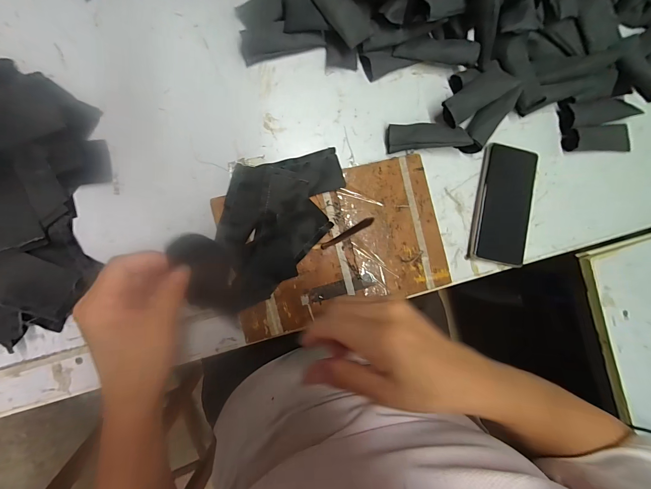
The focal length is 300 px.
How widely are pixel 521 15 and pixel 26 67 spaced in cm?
59.3

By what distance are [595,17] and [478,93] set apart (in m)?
0.18

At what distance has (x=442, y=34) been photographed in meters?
0.40

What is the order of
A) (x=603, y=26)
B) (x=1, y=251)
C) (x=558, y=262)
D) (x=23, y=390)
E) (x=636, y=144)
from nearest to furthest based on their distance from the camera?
(x=1, y=251)
(x=23, y=390)
(x=603, y=26)
(x=636, y=144)
(x=558, y=262)

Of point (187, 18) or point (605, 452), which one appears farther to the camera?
point (187, 18)

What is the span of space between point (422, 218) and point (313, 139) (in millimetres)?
175

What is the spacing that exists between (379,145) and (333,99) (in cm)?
8.6

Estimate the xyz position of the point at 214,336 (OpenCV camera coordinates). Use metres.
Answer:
(-0.133, 0.111, 0.363)

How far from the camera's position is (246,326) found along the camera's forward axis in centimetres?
35.8

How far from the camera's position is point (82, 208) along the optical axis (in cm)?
35.0

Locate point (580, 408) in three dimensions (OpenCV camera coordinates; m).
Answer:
(0.221, 0.141, 0.260)

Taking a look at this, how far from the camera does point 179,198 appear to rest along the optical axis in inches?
14.37

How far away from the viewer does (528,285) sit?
0.71 m

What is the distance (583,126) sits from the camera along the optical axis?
0.41m

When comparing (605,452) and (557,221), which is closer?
(605,452)

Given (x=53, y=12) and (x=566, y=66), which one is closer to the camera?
(x=53, y=12)

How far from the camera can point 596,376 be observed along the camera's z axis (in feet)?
1.55

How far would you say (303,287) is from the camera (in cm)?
36.8

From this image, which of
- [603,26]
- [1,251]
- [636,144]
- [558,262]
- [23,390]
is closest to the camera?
[1,251]

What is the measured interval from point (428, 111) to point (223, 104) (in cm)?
26.9

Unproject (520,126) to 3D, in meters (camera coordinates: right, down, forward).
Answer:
(0.280, -0.168, 0.431)

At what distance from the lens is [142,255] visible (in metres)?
0.22

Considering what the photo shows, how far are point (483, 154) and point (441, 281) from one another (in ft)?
0.61
